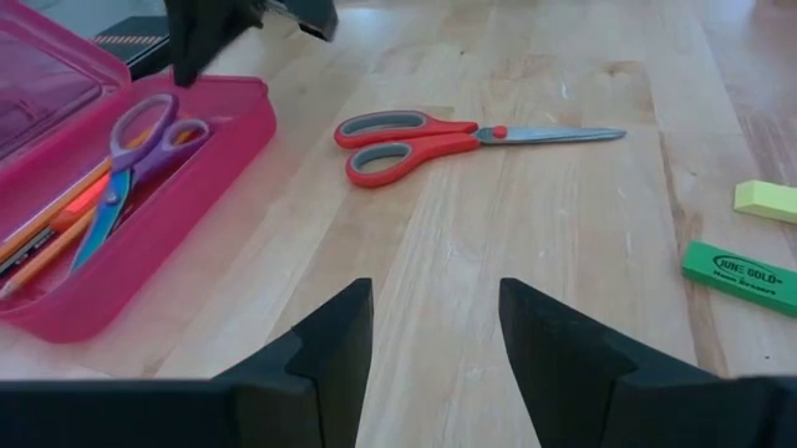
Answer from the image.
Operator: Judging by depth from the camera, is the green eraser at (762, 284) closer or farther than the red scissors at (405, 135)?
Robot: closer
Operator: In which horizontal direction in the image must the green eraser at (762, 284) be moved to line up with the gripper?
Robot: left
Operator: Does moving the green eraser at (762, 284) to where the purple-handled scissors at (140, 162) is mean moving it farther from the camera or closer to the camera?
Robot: farther
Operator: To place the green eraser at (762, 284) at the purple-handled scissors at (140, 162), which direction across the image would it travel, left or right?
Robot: left
